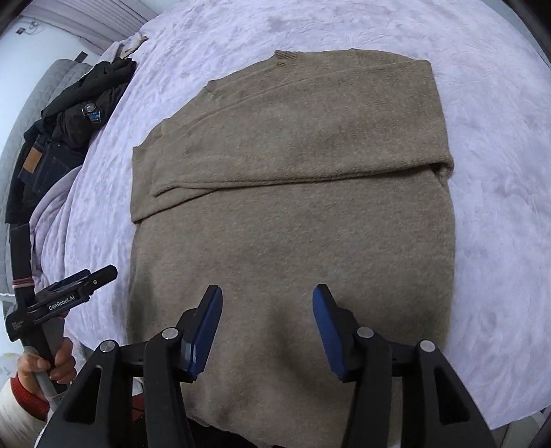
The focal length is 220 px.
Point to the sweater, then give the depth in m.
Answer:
(290,204), 0.200 m

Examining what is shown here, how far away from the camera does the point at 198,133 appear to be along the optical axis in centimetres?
28.8

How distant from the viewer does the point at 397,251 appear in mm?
150

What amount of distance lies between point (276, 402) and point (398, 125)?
27.8cm

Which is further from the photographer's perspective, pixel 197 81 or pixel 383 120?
pixel 197 81

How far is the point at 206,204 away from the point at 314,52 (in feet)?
0.815

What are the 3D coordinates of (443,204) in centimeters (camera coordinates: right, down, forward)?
(13.3, -1.7, 13.9)

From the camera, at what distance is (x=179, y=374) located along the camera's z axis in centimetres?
5.9

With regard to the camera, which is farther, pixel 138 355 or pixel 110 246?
pixel 110 246

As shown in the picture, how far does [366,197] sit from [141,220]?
320mm

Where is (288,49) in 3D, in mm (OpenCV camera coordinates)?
(23, -257, 252)

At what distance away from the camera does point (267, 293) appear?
0.187 meters

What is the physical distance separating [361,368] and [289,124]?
0.227 metres

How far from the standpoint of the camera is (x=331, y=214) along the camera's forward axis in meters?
0.182

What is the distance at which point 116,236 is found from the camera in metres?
0.347

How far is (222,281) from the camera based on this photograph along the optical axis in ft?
0.689

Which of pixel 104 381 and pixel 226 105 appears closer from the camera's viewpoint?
pixel 104 381

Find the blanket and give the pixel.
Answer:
(489, 204)

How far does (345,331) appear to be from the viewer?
7.6cm
